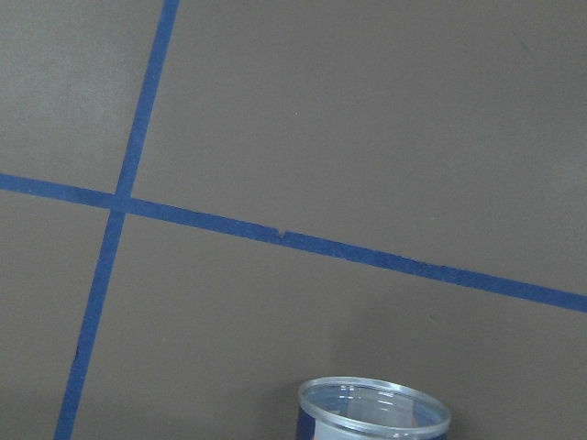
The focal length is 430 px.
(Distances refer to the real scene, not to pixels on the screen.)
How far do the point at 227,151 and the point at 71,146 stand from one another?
8.8cm

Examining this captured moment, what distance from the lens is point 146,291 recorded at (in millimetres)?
233

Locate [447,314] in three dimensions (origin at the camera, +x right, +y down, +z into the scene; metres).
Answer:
(0.085, 0.051, 0.234)

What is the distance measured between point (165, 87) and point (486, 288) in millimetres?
211

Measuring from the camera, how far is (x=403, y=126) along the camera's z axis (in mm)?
240

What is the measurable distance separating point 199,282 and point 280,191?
0.067 metres

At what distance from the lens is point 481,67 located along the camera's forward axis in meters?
0.242

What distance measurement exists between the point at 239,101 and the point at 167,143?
0.047m

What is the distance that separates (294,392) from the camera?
231mm

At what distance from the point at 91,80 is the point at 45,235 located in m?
0.090

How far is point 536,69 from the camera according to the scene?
242 mm

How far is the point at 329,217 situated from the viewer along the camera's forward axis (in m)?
0.237

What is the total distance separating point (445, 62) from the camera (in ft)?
0.794

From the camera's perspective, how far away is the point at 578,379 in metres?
0.233

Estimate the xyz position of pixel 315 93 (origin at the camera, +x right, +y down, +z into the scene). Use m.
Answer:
(0.013, -0.073, 0.240)

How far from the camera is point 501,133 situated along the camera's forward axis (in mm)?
240

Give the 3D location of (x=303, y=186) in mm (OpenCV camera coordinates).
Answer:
(5, -20, 237)

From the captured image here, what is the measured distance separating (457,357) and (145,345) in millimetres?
171
